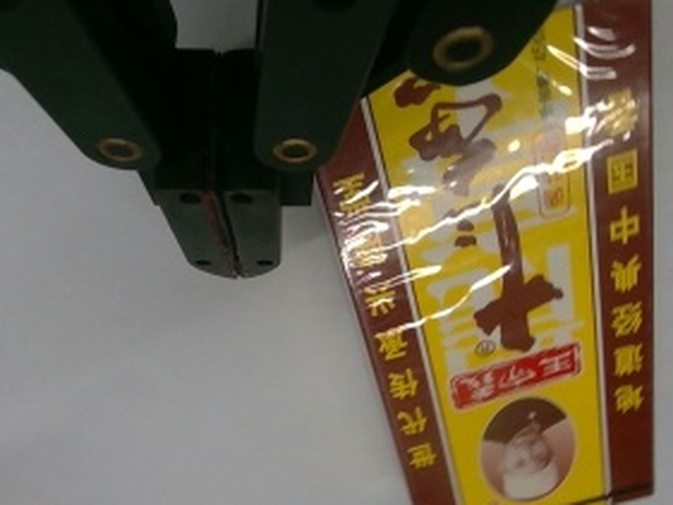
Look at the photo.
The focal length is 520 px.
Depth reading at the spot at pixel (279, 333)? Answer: Approximately 13.4 cm.
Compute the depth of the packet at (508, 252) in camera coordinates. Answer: Approximately 10.8 cm.
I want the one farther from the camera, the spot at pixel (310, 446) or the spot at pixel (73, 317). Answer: The spot at pixel (310, 446).
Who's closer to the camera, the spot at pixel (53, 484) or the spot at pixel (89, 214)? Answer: The spot at pixel (89, 214).
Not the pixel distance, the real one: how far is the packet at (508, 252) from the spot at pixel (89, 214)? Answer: Approximately 9.2 cm.
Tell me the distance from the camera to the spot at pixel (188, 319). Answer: Approximately 12.9 cm.
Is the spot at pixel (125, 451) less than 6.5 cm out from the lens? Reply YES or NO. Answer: NO.
